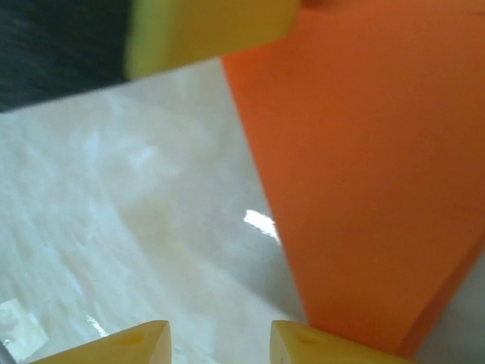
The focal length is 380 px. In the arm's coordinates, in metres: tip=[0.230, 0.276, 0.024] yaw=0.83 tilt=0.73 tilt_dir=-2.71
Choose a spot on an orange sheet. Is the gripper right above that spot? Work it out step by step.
Orange sheet: at (384, 115)
Going straight down, the gripper lands at: (257, 313)
Error right in the picture ≈ 0.031 m
Error up in the picture ≈ 0.054 m
Picture right, in the arm's axes = (cos(yaw), sin(yaw)) = (cos(0.83), sin(0.83)) = (0.675, 0.738)
Picture up, in the arm's axes = (-sin(yaw), cos(yaw)) = (-0.738, 0.675)
Move = error right · picture right + error up · picture up = 0.031 · (0.675, 0.738) + 0.054 · (-0.738, 0.675) = (-0.019, 0.059) m
Goal = tip + move = (0.230, 0.276) + (-0.019, 0.059) = (0.211, 0.335) m
Distance to move = √((-0.019)² + 0.059²) = 0.062 m
Lined up (within 0.02 m)? 0.062 ≥ 0.02, so no
